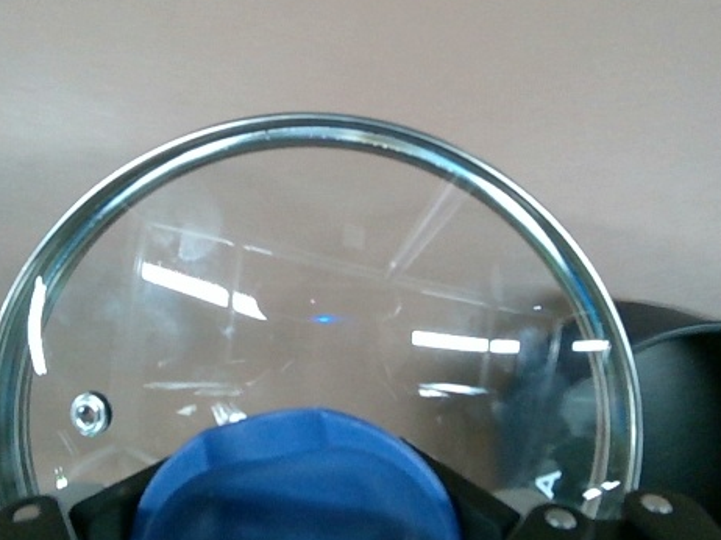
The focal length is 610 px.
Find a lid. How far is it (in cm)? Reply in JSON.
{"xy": [131, 305], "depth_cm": 27.4}
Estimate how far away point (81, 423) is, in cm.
21.5
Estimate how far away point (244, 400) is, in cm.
29.0
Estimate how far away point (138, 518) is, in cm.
11.0
